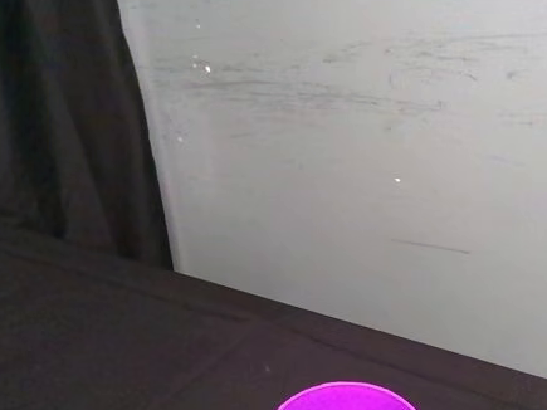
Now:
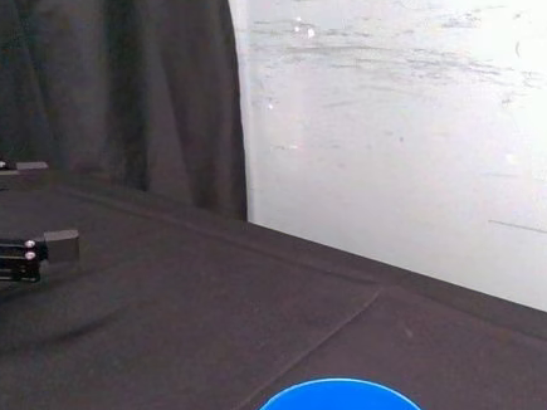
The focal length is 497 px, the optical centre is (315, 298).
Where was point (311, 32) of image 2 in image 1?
[207, 68]
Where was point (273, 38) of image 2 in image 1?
[174, 74]
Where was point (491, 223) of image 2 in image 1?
[389, 241]
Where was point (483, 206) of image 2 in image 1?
[381, 226]
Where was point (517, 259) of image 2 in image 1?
[416, 274]
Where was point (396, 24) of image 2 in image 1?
[283, 60]
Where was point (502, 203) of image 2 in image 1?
[396, 222]
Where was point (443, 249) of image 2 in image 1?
[351, 268]
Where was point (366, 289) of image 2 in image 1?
[239, 327]
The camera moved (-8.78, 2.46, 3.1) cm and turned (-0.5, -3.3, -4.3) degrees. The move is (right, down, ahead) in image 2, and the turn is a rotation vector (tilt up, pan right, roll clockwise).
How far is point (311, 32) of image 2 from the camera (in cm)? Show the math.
In image 1: (207, 68)
Lens distortion: small
Corrected for the turn = (207, 68) rotated by (0.5, 3.3, 4.3) degrees = (254, 59)
Disparity in x = 254 - 311 = -57 px
Pixels from centre = 254 - 315 = -61 px
Depth = (focal length × move right - pixels from centre × move ahead) / disparity = (497 × (-8.78) - (-61) × 3.1) / (-57) = (-4363.66 - (-189.1)) / (-57) = -4174.56 / (-57) = 73.2 cm
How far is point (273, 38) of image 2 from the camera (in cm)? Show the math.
In image 1: (174, 74)
Lens distortion: small
Corrected for the turn = (174, 74) rotated by (0.5, 3.3, 4.3) degrees = (221, 63)
Disparity in x = 221 - 273 = -52 px
Pixels from centre = 221 - 315 = -94 px
Depth = (focal length × move right - pixels from centre × move ahead) / disparity = (497 × (-8.78) - (-94) × 3.1) / (-52) = (-4363.66 - (-291.4)) / (-52) = -4072.26 / (-52) = 78.3 cm
